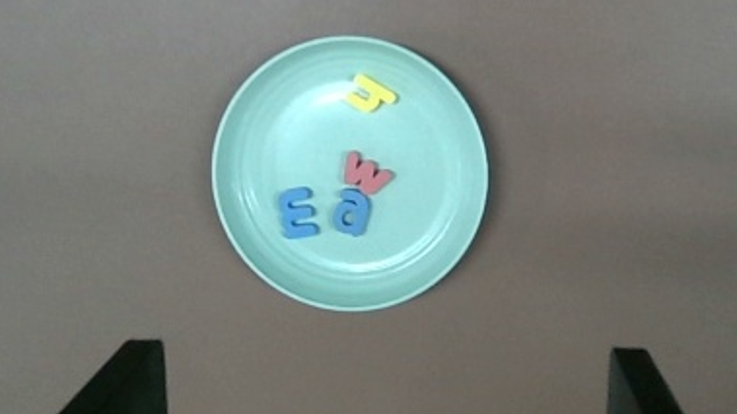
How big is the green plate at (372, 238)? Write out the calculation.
Physical size ≈ 19.9 cm
Edges: (212, 173), (487, 173)
Apparent size = 487 − 212 = 275 px
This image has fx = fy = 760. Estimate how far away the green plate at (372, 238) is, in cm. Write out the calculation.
Distance from the camera = focal length × physical size / apparent size = 760 × 19.9 / 275 = 55.0 cm
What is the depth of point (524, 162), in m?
0.561
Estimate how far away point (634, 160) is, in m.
0.557
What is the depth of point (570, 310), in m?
0.566
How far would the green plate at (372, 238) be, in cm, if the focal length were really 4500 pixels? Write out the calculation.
Distance from the camera = focal length × physical size / apparent size = 4500 × 19.9 / 275 = 325.6 cm
